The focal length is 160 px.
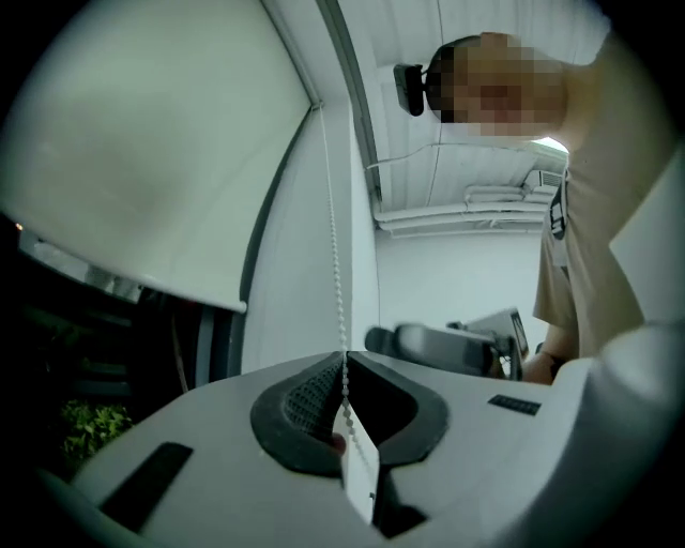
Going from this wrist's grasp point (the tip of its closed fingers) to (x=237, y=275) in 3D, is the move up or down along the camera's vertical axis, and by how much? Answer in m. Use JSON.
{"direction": "up", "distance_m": 0.049}

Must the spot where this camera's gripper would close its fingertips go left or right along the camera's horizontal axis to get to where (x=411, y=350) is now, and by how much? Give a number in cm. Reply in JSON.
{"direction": "right", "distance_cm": 3.7}

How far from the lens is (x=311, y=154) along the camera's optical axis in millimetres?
475

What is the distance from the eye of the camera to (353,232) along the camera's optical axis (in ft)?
1.038

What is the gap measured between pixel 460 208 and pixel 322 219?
171.6 centimetres

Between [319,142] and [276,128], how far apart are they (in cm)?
16.5

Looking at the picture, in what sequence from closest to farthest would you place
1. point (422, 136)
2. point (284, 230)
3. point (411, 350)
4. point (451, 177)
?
point (411, 350) < point (284, 230) < point (422, 136) < point (451, 177)

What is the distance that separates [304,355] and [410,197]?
2.109 meters

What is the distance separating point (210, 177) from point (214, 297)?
9.65 inches

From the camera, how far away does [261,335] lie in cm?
29.1

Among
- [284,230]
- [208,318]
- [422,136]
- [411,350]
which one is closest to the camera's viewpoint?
[411,350]

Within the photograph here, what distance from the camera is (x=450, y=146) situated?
112.1 centimetres

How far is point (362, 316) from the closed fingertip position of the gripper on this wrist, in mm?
226

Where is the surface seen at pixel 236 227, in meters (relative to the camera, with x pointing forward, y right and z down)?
(0.318, -0.242, -0.104)

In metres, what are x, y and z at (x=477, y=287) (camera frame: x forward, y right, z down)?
(1.571, 1.562, 0.159)

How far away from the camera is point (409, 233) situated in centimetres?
194.6

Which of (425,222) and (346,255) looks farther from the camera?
(425,222)

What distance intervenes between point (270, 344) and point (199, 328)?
14.1 centimetres

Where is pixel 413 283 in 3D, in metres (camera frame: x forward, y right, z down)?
(1.778, 0.804, 0.108)

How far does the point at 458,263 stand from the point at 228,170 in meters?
2.188

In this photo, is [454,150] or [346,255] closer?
[346,255]

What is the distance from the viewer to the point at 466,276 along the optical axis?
5.409ft

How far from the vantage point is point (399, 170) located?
1.479 metres

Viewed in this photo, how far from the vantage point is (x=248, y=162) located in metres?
0.343

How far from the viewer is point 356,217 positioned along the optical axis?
14.49 inches

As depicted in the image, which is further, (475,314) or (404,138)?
(475,314)

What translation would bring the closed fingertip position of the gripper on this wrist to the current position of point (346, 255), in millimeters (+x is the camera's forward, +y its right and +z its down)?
(189, -3, -88)
